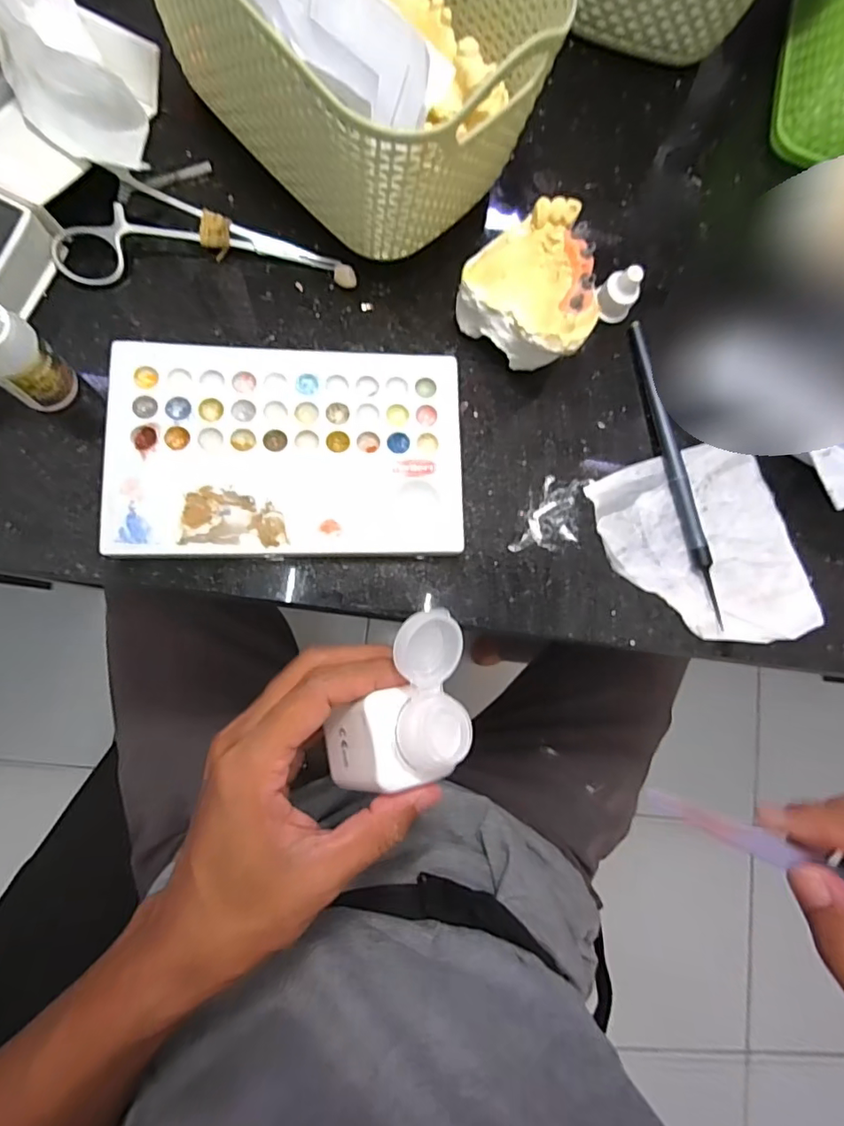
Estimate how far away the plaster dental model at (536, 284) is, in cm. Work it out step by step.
Opposite edges: (539, 198), (538, 369)
True span: about 8.1 cm
Span in pixels = sqrt((539 - 538)^2 + (369 - 198)^2) = 171 px
Focal length: about 540 px
Distance from the camera = focal length * true span / span in pixels = 540 * 8.1 / 171 = 25.6 cm
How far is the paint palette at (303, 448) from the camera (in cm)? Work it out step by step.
Opposite edges: (102, 455), (461, 452)
True span: about 16.3 cm
Span in pixels = sqrt((461 - 102)^2 + (455 - 452)^2) = 359 px
Distance from the camera = focal length * true span / span in pixels = 540 * 16.3 / 359 = 24.5 cm
